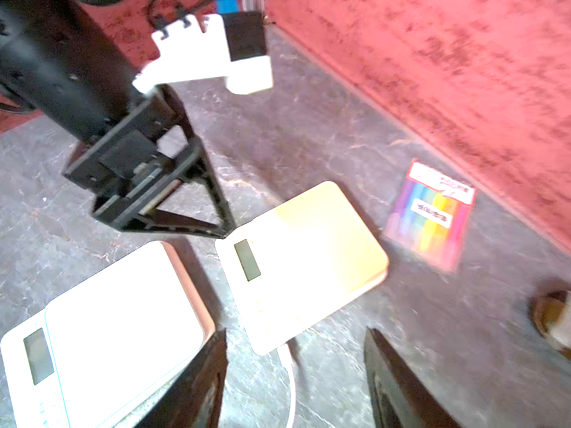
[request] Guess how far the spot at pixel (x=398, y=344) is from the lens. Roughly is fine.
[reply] 27 centimetres.
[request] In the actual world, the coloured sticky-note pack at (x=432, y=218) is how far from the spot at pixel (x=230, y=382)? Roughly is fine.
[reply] 31 centimetres.
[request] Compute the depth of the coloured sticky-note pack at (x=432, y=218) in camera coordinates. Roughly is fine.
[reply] 32 centimetres.
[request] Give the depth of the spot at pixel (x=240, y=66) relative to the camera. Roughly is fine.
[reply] 16 centimetres.
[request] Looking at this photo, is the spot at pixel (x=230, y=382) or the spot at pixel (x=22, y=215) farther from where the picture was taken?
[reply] The spot at pixel (x=22, y=215).
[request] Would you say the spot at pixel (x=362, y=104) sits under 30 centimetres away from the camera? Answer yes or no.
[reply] No.
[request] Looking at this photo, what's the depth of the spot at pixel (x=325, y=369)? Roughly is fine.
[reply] 26 centimetres.
